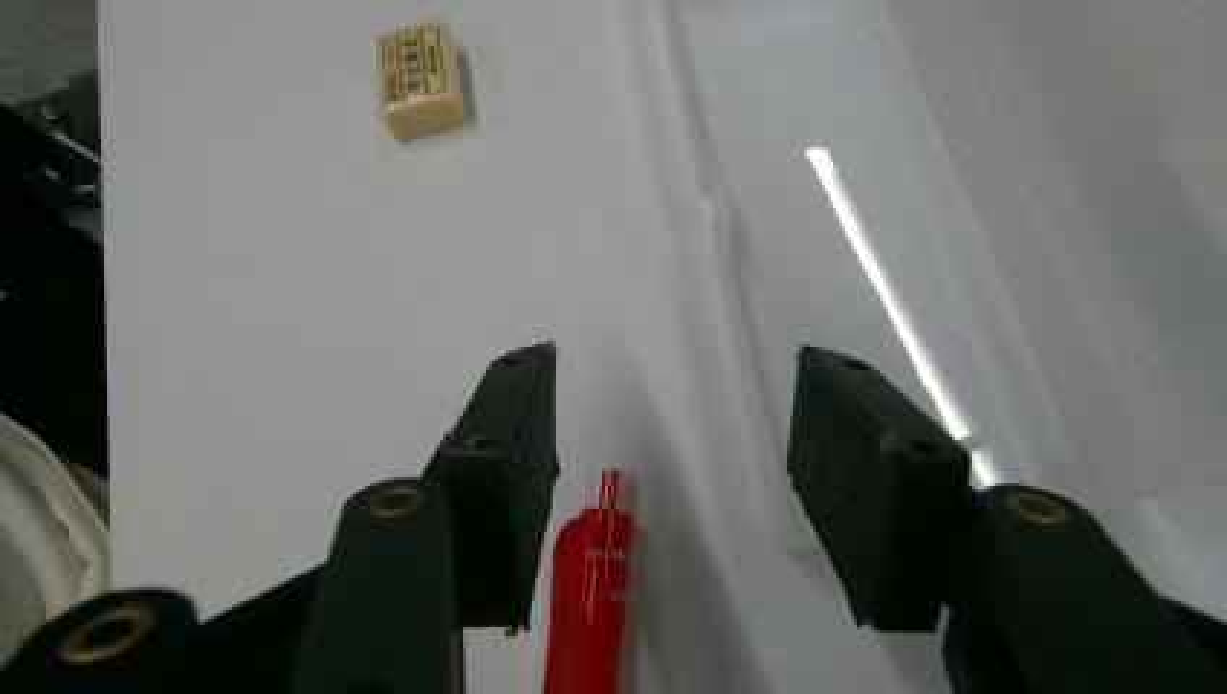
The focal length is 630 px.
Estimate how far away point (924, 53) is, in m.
0.18
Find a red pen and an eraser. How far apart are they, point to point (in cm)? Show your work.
Red pen: at (591, 588), depth ≈ 12.6 cm
Eraser: at (423, 82), depth ≈ 18.1 cm
Difference across the image ≈ 13.5 cm
Depth difference = 18.1 - 12.6 = 5.5 cm
Straight-line distance = √(difference across the image² + depth difference²) = √(13.5² + 5.5²) = 14.6 cm
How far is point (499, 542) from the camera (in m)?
0.07
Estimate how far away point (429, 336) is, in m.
0.16
